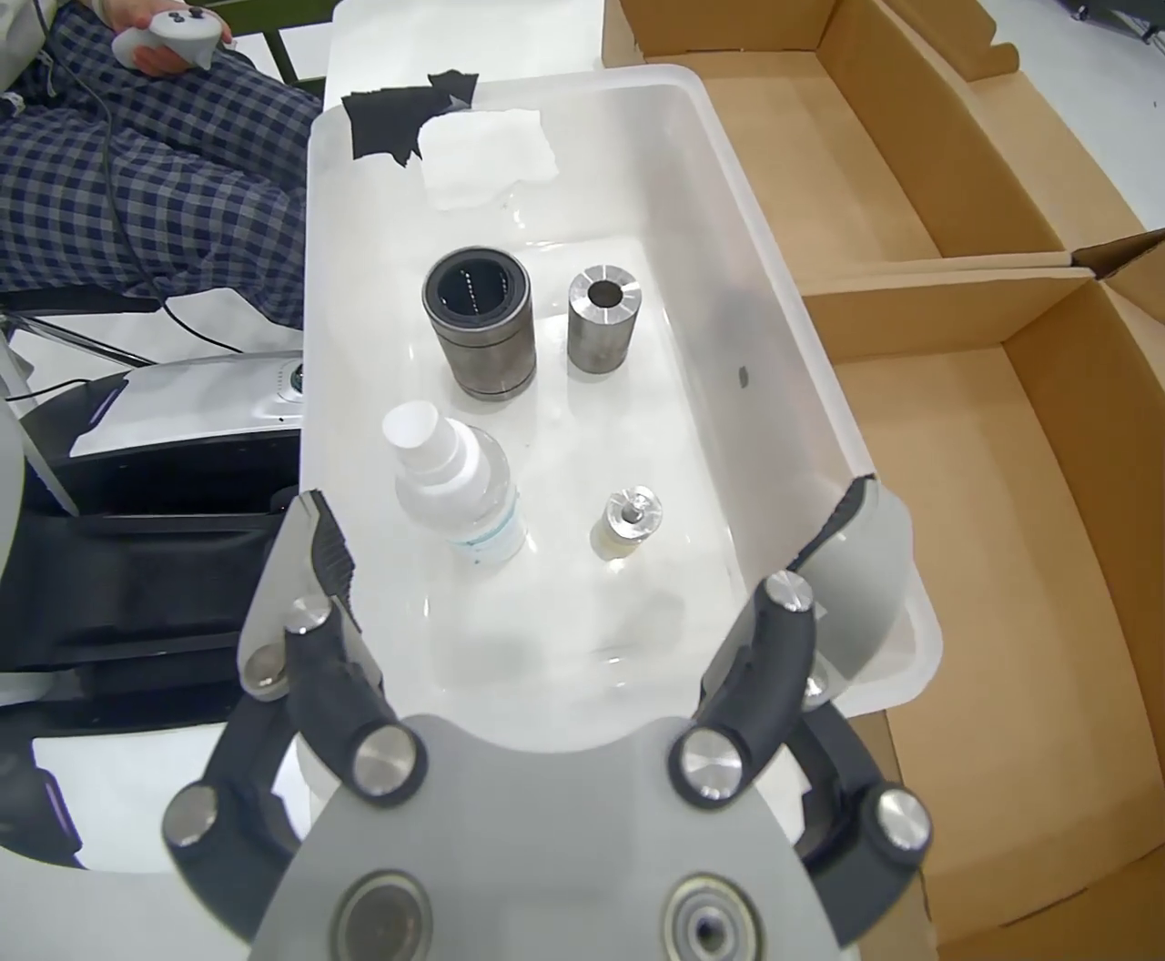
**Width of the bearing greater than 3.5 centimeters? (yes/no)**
Yes.

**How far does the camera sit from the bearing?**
~20.1 centimeters.

